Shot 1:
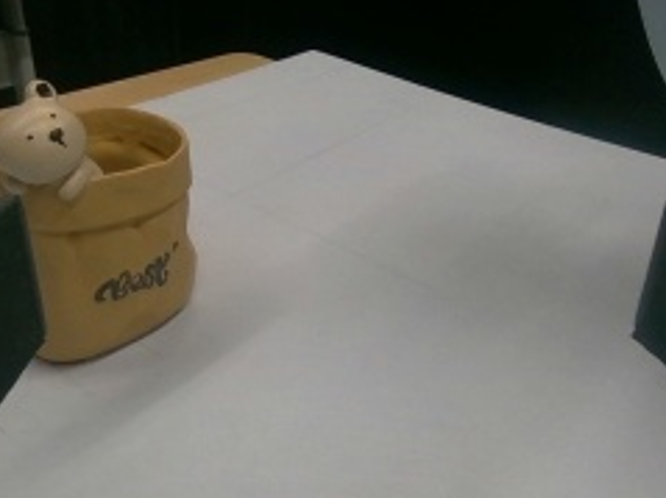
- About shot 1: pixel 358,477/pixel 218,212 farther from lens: pixel 218,212
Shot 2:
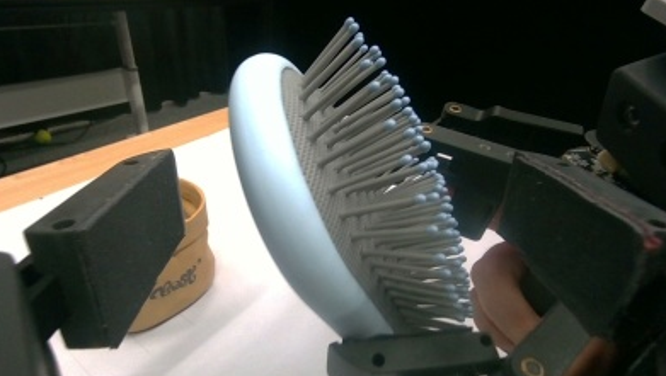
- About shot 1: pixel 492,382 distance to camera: 25.3 cm
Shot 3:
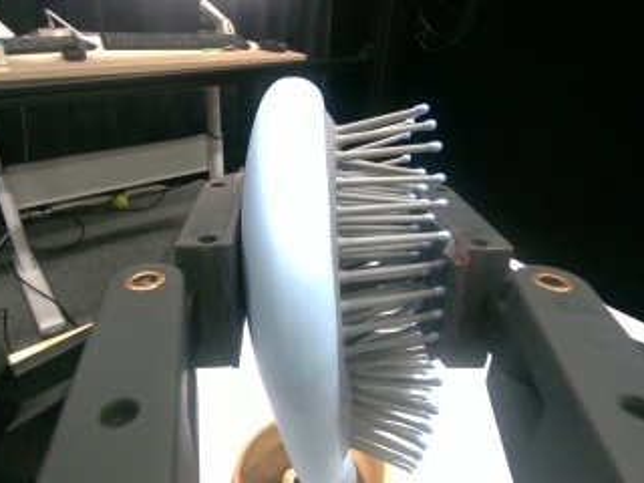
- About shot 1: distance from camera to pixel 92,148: 25.7 cm
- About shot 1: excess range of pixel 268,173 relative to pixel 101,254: 17.8 cm
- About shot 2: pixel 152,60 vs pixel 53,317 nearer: pixel 53,317
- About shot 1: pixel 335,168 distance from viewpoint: 40.6 cm
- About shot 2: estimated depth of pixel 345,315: 7.8 cm
